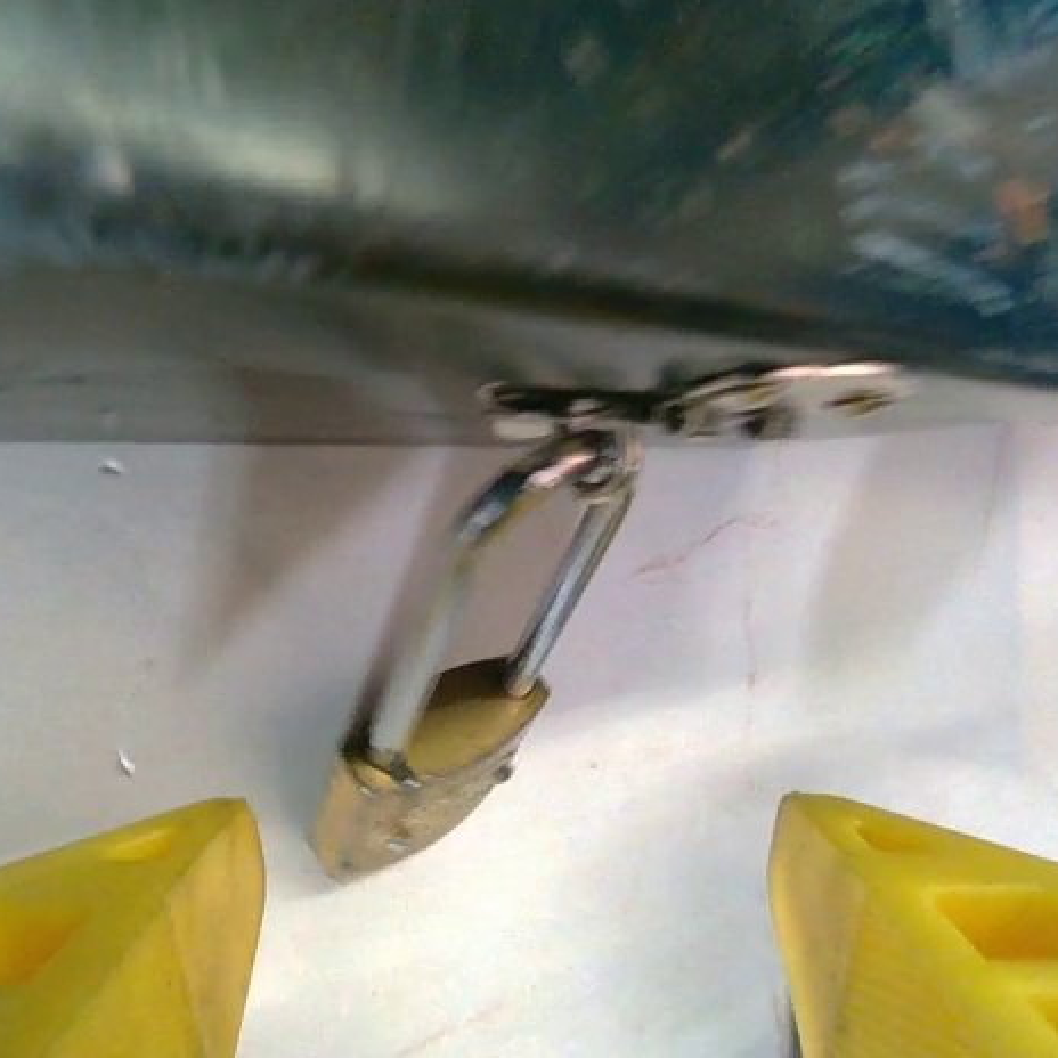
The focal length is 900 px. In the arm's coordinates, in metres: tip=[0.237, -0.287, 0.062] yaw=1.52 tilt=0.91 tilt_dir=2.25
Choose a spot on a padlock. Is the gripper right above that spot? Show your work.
Padlock: pixel (441, 737)
Going straight down, the gripper lands at: (405, 806)
Error right in the image ~ 0.004 m
Error up in the image ~ 0.008 m
Image right, in the arm's axes = (cos(yaw), sin(yaw)) = (cos(1.52), sin(1.52)) = (0.051, 0.999)
Image up, in the arm's axes = (-sin(yaw), cos(yaw)) = (-0.999, 0.051)
Move = error right * image right + error up * image up = 0.004 * (0.051, 0.999) + 0.008 * (-0.999, 0.051) = (-0.008, 0.004) m
Goal = tip + move = (0.237, -0.287) + (-0.008, 0.004) = (0.229, -0.283) m
Length of the move = sqrt((-0.008)**2 + 0.004**2) = 0.009 m
Lined up (within 0.02 m)? 0.009 < 0.02, so yes
